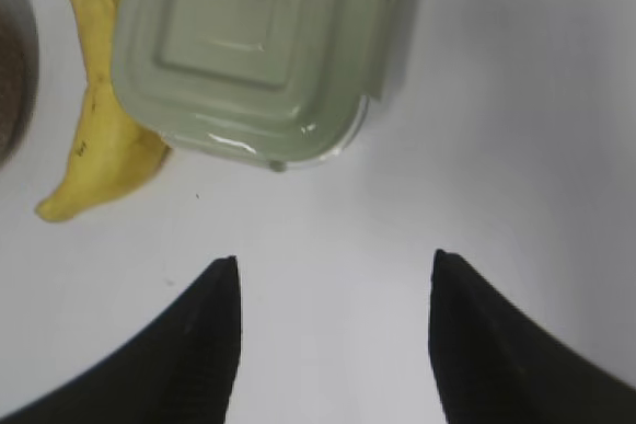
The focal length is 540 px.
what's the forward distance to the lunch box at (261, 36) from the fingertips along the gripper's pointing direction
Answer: 9.8 cm
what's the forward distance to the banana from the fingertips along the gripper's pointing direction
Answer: 13.0 cm
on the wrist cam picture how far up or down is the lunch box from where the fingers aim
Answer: 4.0 cm up
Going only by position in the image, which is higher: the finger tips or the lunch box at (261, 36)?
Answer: the lunch box at (261, 36)
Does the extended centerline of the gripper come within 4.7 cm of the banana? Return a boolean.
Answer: false
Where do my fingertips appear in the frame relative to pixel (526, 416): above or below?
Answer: above
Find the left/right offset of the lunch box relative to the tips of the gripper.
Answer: 2.4 cm left
